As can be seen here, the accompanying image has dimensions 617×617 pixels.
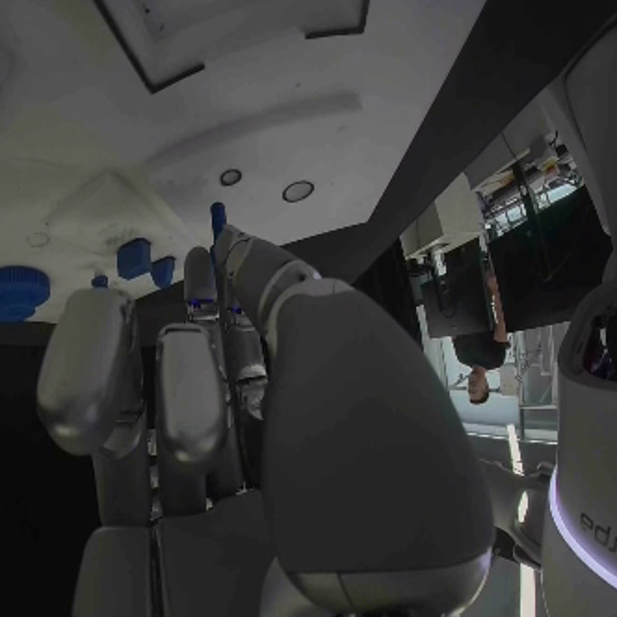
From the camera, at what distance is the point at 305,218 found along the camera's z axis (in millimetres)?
221

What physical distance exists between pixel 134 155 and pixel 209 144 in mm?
35

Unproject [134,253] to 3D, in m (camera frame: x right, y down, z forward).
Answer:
(-0.115, -0.032, 0.141)

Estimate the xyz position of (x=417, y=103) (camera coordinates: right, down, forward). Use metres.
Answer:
(0.064, -0.096, 0.122)

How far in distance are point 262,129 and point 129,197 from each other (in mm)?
78

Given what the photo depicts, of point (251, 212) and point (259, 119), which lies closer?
point (259, 119)

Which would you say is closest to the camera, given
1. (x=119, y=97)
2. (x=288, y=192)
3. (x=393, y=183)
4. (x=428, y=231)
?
(x=119, y=97)

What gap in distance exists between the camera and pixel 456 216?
138.8 centimetres

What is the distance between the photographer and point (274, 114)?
10.4 centimetres

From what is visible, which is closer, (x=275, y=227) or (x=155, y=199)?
(x=155, y=199)

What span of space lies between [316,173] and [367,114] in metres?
0.05

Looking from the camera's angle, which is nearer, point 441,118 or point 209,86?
point 209,86

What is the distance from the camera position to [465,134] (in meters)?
0.16

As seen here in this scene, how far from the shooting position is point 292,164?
0.14 meters

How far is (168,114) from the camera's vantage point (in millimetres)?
83

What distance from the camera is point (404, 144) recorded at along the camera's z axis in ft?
0.52

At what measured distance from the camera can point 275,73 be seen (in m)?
0.09

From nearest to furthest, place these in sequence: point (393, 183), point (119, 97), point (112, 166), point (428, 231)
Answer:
point (119, 97), point (112, 166), point (393, 183), point (428, 231)

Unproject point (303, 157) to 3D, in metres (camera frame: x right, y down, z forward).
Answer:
(-0.002, -0.070, 0.136)

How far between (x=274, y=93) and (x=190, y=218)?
0.09 meters

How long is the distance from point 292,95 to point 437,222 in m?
1.53

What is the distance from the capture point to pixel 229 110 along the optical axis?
9.5cm

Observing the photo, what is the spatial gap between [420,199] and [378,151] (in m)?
0.13
